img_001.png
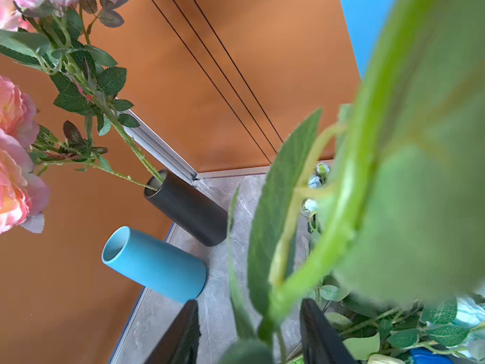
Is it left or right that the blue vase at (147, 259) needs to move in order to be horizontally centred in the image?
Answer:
Right
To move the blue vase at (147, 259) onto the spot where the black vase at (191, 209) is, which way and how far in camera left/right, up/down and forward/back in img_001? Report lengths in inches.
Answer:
2.6 inches to the right, 3.1 inches up and 2.8 inches forward
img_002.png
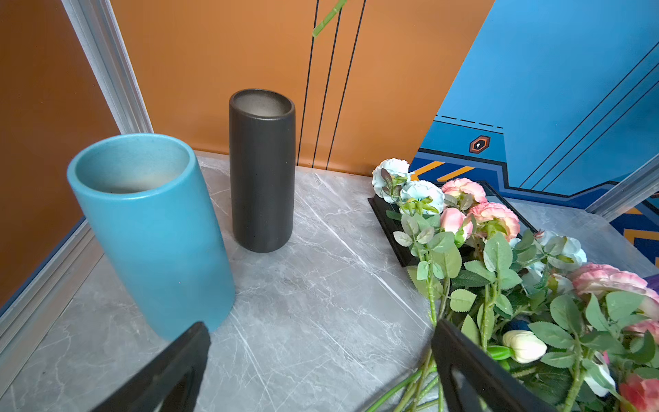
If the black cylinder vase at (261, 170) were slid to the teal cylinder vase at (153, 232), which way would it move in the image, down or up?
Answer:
Down
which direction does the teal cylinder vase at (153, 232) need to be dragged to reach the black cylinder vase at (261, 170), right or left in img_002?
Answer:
Right
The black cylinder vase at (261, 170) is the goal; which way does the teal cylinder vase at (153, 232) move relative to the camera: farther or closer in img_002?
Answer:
Farther
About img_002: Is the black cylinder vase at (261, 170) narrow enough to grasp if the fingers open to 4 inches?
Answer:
Yes
